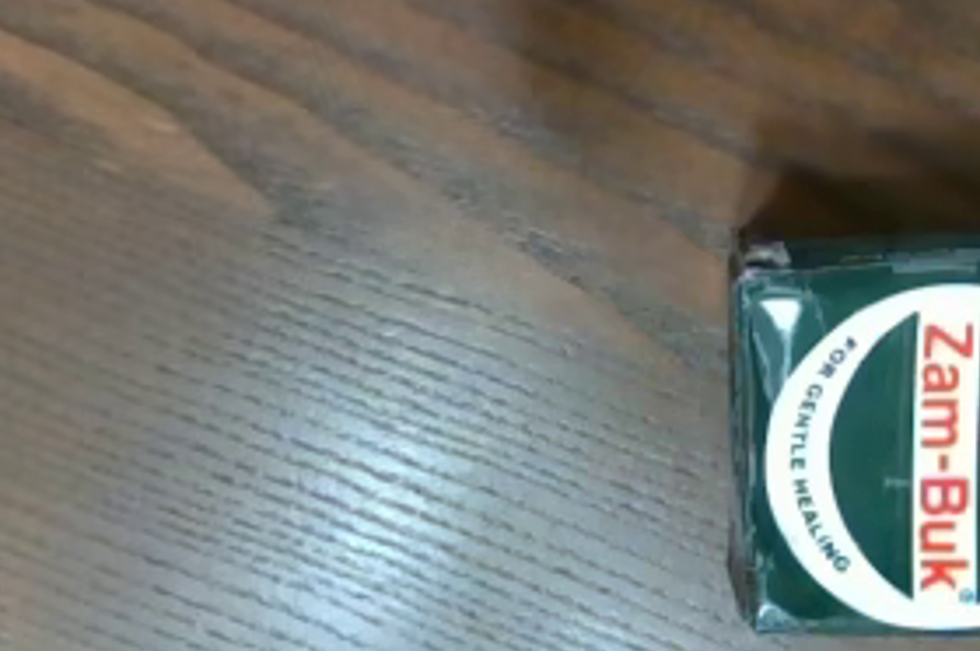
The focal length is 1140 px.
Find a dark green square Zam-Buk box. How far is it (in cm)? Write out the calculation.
Location: (939, 358)
Edge pixels: (946, 243), (946, 631)
Span in the image = 631 - 243 = 388 px
Real span ~ 6.1 cm
Distance = focal length * real span / span in the image = 1140 * 6.1 / 388 = 17.9 cm
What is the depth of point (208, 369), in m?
0.213
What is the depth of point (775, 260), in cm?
18.0
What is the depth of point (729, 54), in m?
0.192
